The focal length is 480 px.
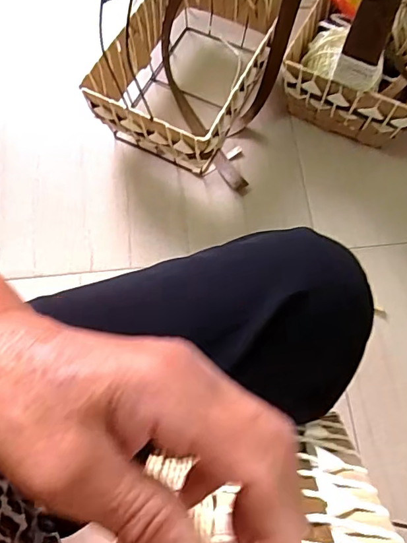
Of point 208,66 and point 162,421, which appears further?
point 208,66

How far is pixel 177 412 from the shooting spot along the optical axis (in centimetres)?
16.3

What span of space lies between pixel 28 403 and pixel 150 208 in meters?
0.684

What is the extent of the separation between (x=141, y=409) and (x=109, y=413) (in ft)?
0.037

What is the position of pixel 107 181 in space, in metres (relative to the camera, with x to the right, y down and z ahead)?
(-0.171, -0.161, 0.845)

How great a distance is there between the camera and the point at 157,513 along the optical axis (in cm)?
16.8

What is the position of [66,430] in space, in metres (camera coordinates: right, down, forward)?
(-0.045, 0.051, 0.163)

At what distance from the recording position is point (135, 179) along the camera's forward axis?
0.840m

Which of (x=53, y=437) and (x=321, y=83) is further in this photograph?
(x=321, y=83)

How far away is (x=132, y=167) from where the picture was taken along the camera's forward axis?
0.843m

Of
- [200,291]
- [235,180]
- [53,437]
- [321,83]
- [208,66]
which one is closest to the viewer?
[53,437]

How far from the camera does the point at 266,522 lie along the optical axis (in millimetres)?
167

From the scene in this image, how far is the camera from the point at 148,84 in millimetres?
897

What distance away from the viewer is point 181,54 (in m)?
0.959

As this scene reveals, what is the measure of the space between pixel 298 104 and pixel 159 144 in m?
0.268

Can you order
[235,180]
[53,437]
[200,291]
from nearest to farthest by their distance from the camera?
[53,437] < [200,291] < [235,180]

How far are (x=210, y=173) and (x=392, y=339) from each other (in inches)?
15.70

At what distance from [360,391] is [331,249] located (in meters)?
0.441

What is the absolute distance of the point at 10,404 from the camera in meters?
0.170

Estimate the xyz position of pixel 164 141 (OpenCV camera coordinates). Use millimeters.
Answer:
(-62, -205, 740)

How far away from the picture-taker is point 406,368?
0.751 metres

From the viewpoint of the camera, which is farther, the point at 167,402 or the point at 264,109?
the point at 264,109

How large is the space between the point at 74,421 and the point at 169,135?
0.611 metres
